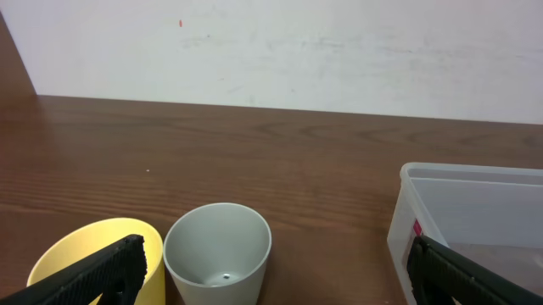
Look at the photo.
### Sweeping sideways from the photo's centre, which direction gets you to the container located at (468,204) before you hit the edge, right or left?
Right.

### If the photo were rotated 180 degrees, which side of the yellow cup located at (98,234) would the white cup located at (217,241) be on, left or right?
Left.

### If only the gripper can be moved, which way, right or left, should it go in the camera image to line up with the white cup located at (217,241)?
Left.

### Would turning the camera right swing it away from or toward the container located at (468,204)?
Toward.

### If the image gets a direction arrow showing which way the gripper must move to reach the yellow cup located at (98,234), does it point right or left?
Left.

